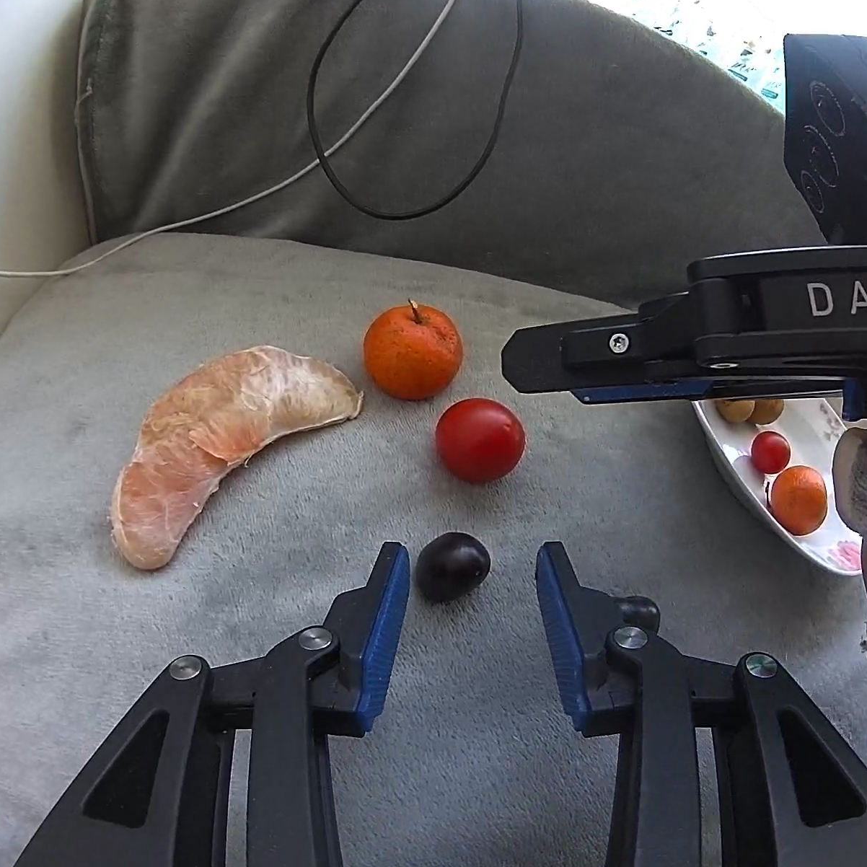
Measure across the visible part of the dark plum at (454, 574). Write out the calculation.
Real size ≈ 2.0 cm
Edge pixels: (432, 540), (467, 593)
Size in the image = √((467 - 432)² + (593 - 540)²) = 64 px
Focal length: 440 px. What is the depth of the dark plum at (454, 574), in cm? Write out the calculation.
Distance = focal length · real size / size in the image = 440 · 2.0 / 64 = 13.8 cm
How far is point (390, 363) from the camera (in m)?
0.167
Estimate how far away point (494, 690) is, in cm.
11.9
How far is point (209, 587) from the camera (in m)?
0.113
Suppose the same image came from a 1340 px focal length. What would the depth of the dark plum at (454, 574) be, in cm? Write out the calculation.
Distance = focal length · real size / size in the image = 1340 · 2.0 / 64 = 41.9 cm
